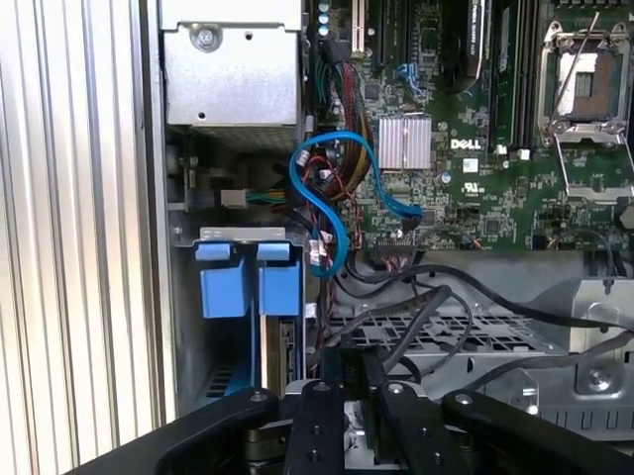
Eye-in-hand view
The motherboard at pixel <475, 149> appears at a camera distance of 338 mm.
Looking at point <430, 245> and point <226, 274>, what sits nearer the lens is point <226, 274>.
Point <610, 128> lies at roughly 335 mm from the camera.
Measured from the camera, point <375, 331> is 325 mm away.
